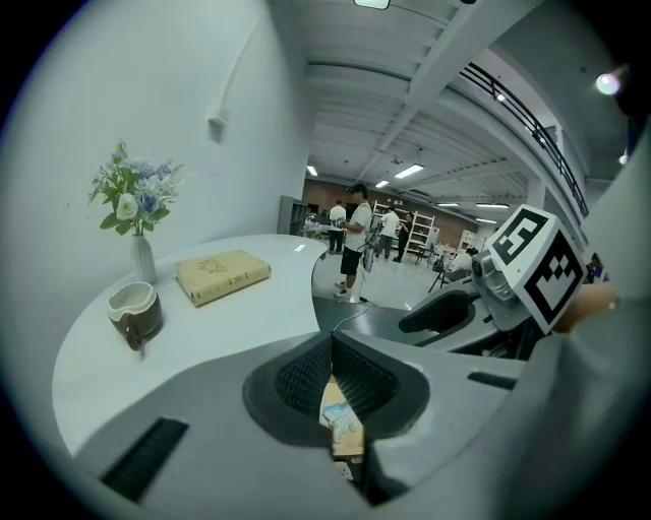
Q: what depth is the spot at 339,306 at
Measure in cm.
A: 160.6 centimetres or so.
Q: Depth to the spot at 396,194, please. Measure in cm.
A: 442.4 centimetres from the camera.
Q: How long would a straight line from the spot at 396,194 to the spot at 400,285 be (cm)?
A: They're about 306.4 centimetres apart.
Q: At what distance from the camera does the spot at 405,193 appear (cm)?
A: Depth: 436.1 centimetres.
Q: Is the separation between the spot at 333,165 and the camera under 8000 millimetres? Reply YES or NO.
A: YES
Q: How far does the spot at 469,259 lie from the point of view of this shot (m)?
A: Its depth is about 2.614 metres.
